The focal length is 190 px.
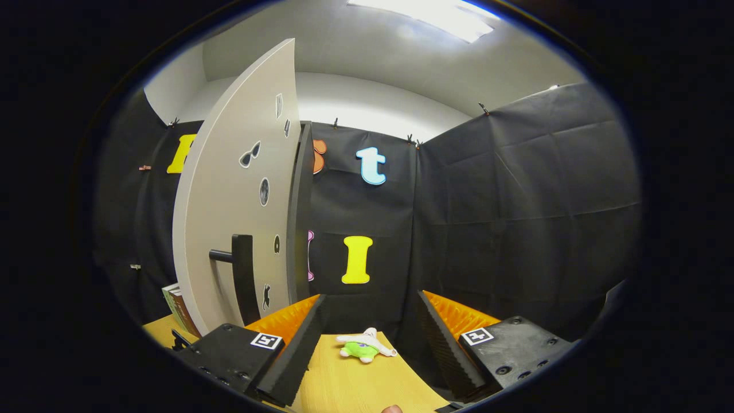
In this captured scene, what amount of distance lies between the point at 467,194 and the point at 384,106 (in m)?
1.021

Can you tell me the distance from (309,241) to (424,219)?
65.5 cm

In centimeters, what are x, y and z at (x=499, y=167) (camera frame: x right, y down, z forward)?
(55.3, -20.7, 61.5)

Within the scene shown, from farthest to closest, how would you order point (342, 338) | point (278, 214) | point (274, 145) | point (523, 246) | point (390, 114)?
point (390, 114) → point (342, 338) → point (523, 246) → point (278, 214) → point (274, 145)

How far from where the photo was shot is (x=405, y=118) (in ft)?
4.223

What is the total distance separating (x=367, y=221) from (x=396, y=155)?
1.739 ft

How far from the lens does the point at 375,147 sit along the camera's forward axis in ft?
3.601

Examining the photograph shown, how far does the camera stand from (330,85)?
108.9cm

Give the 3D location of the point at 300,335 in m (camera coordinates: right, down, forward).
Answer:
(-0.039, 0.082, 0.078)

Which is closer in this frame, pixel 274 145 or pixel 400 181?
pixel 274 145

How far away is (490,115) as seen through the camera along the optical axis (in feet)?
2.062

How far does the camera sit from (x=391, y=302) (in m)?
1.027

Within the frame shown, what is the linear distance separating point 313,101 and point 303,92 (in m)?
0.143

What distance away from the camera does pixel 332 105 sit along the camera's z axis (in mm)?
1071

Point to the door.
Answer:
(234, 217)

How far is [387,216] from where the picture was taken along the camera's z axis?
107.4 cm

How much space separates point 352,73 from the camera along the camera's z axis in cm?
117.5

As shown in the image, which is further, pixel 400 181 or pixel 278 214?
pixel 400 181
